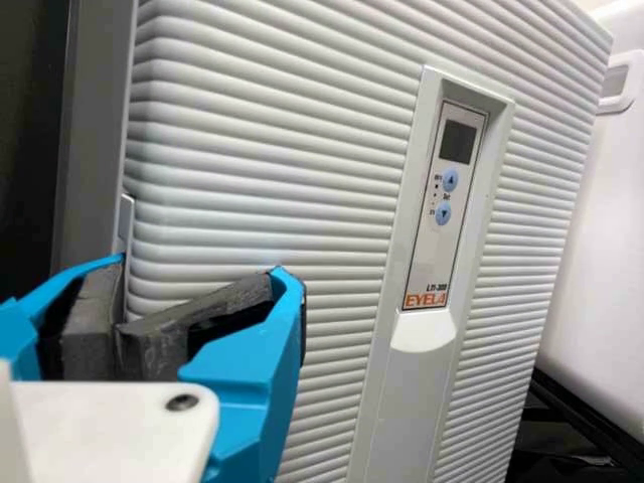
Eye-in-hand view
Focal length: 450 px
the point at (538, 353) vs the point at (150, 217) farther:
point at (538, 353)
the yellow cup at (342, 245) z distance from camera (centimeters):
No yellow cup in view.
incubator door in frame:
True.
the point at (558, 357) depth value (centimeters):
35.7
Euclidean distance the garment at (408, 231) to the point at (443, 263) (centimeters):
Not visible.
